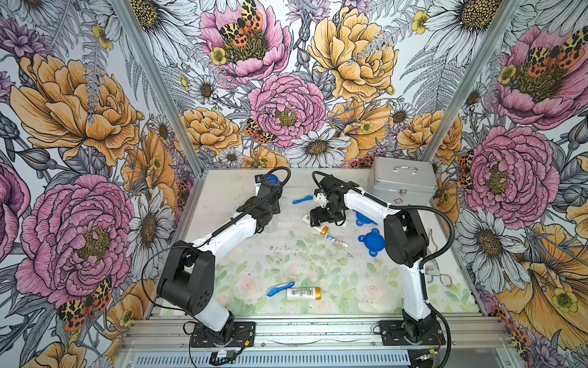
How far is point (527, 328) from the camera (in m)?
0.696
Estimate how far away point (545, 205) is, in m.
0.640
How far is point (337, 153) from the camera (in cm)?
120.0
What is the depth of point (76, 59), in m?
0.586
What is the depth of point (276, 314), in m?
0.801
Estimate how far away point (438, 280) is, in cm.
87.2
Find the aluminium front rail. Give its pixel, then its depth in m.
(341, 344), 0.747 m
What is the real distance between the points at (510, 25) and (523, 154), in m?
0.421
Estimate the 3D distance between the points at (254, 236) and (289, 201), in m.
0.233
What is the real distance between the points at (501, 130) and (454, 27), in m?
0.381
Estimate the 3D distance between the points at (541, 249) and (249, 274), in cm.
91.2
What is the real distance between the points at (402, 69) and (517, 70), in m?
0.341
